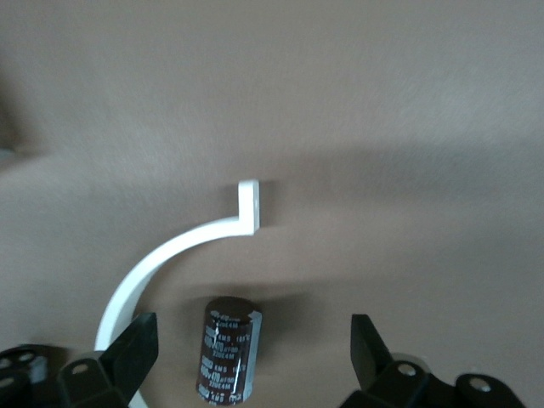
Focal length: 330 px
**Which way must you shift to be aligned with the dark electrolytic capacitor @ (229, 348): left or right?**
Left

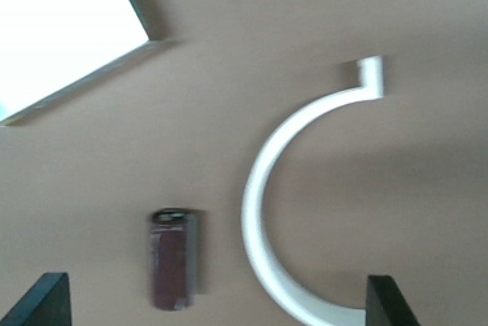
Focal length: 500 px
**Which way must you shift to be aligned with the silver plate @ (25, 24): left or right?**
Left

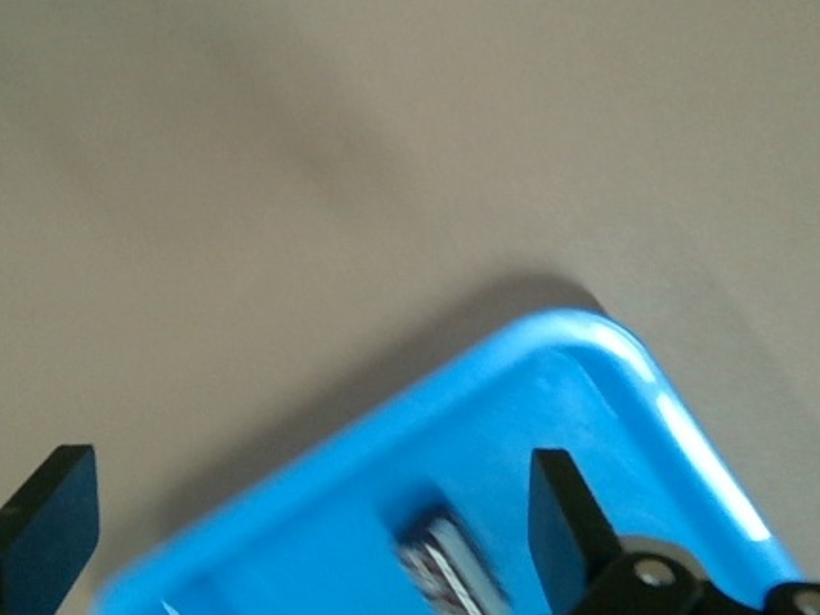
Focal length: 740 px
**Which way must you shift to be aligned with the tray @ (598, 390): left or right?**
Right

